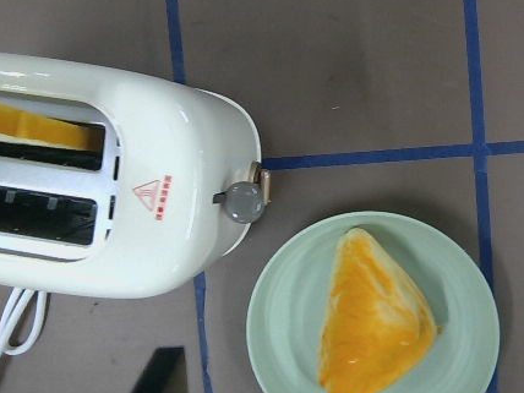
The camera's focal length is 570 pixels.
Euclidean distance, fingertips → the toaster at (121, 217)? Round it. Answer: 0.19m.
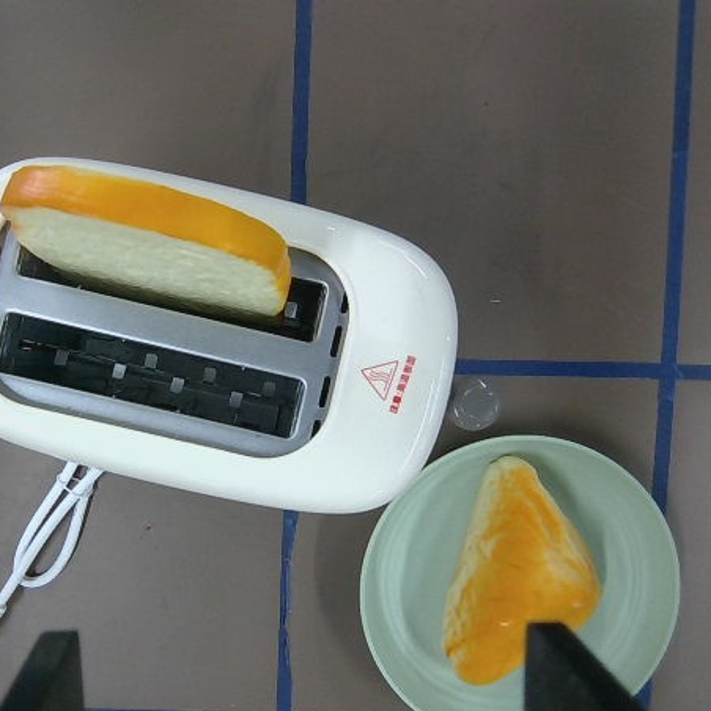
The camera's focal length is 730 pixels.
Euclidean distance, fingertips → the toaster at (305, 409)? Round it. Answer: 0.15m.
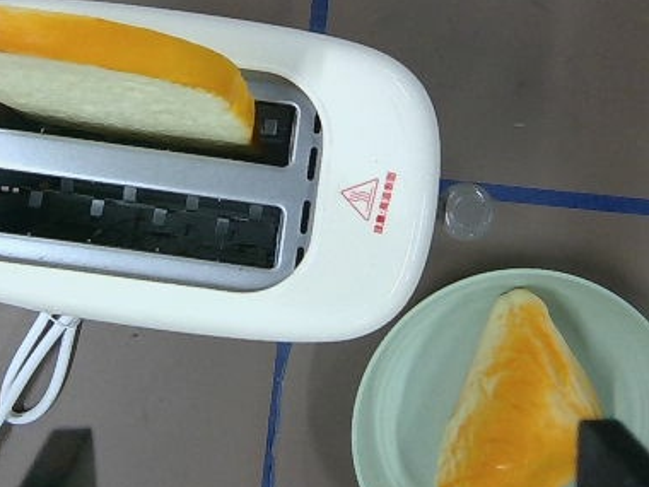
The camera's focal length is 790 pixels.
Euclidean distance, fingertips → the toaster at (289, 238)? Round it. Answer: 0.16m.
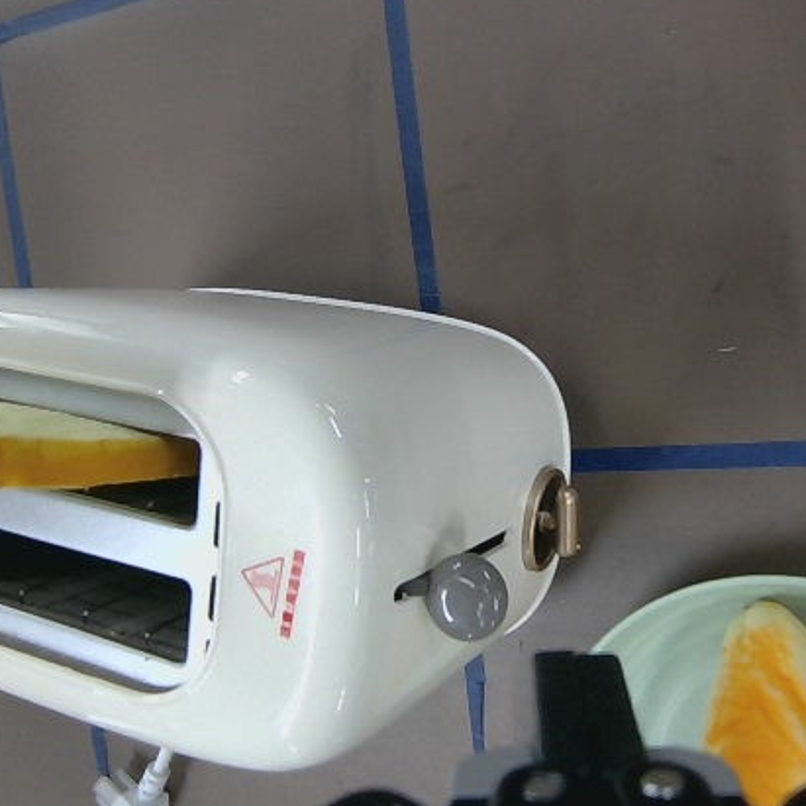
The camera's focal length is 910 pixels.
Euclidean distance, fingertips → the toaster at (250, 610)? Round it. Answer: 0.12m.
